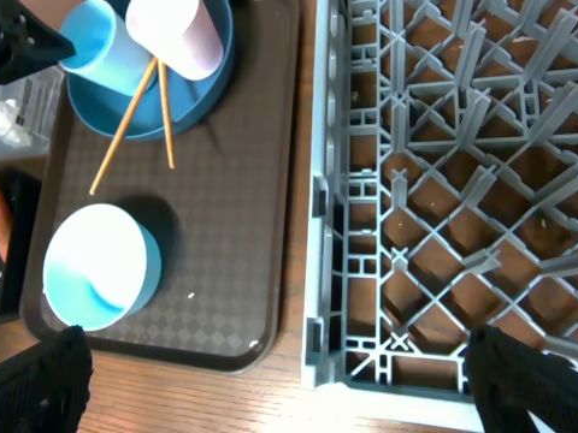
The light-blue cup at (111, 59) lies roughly 0.384 m from the fingertips.
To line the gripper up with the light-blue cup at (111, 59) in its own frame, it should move 0.161 m left and 0.051 m up.
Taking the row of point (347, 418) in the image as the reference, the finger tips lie above it.
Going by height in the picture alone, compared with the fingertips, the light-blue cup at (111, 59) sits higher.
